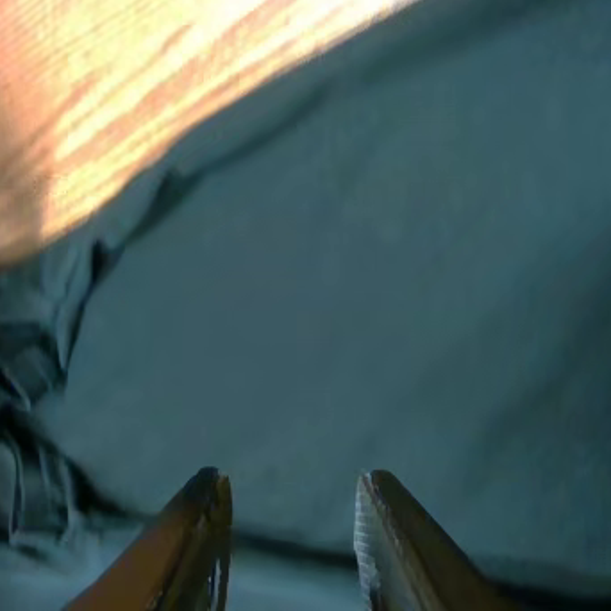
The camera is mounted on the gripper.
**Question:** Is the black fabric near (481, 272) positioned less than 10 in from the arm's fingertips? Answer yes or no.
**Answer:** Yes

